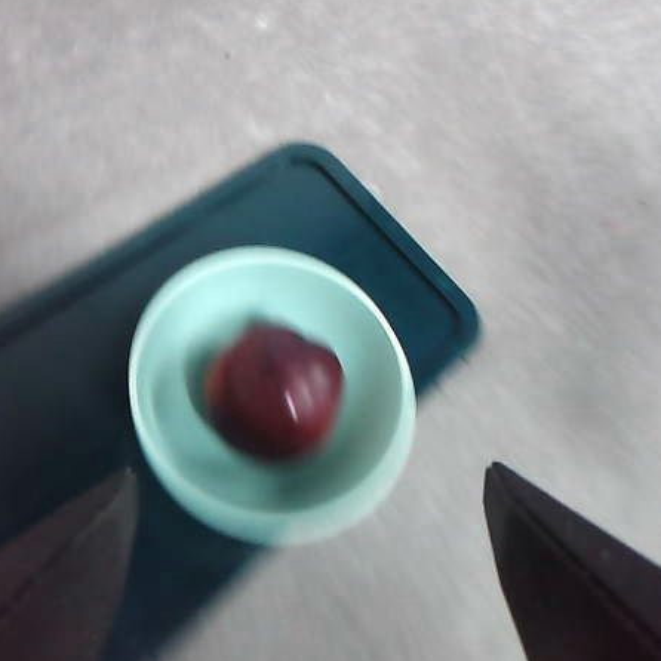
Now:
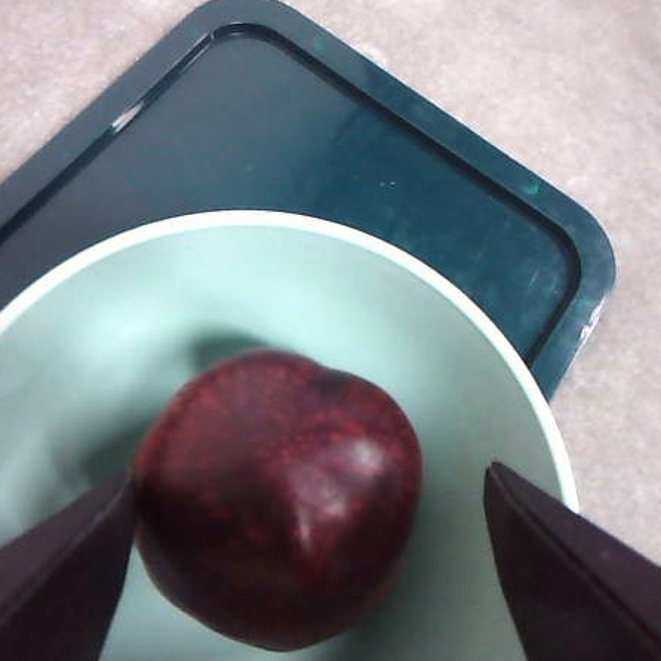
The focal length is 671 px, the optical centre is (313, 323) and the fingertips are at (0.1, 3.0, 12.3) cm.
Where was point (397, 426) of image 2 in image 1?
[336, 368]
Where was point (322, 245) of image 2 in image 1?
[323, 281]
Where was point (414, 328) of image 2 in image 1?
[357, 328]
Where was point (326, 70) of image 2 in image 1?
[346, 193]
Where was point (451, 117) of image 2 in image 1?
[408, 234]
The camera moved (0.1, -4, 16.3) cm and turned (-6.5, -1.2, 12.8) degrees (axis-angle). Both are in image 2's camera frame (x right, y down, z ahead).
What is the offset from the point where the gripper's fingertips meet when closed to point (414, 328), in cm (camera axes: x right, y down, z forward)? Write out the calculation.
Same point in image 1: (357, 328)
Lens distortion: small
Corrected for the turn = (357, 328) rotated by (6.5, 1.2, -12.8) degrees = (363, 241)
Shift in y = 241 - 328 = -87 px
Pixels from centre = 241 - 323 = -82 px
Depth = (focal length · move down - pixels from centre · move ahead) / shift = (671 · (-4) - (-82) · 16.3) / (-87) = (-2684 - (-1336.6)) / (-87) = -1347.4 / (-87) = 15.5 cm
Right of the camera = (x - centre x) · depth / focal length = (414 - 313) · 15.5 / 671 = 2.3 cm
Down from the camera = (y - centre y) · depth / focal length = (328 - 323) · 15.5 / 671 = 0.1 cm
From the fingertips = (right, down, depth) - fingertips = (2.3, 0.1, 15.5) - (0.1, 3.0, 12.3) = (2.2, -2.9, 3.2) cm
If I closed now, would that point be between the fingertips? no
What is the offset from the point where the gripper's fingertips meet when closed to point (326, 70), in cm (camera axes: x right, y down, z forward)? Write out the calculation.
Same point in image 1: (346, 193)
Lens distortion: small
Corrected for the turn = (346, 193) rotated by (6.5, 1.2, -12.8) degrees = (322, 107)
Shift in y = 107 - 70 = 37 px
Pixels from centre = 107 - 323 = -216 px
Depth = (focal length · move down - pixels from centre · move ahead) / shift = (671 · (-4) - (-216) · 16.3) / 37 = (-2684 - (-3520.8)) / 37 = 836.8 / 37 = 22.6 cm
Right of the camera = (x - centre x) · depth / focal length = (326 - 313) · 22.6 / 671 = 0.4 cm
Down from the camera = (y - centre y) · depth / focal length = (70 - 323) · 22.6 / 671 = -8.5 cm
From the fingertips = (right, down, depth) - fingertips = (0.4, -8.5, 22.6) - (0.1, 3.0, 12.3) = (0.3, -11.5, 10.3) cm
If I closed now, would that point be between the fingertips? no
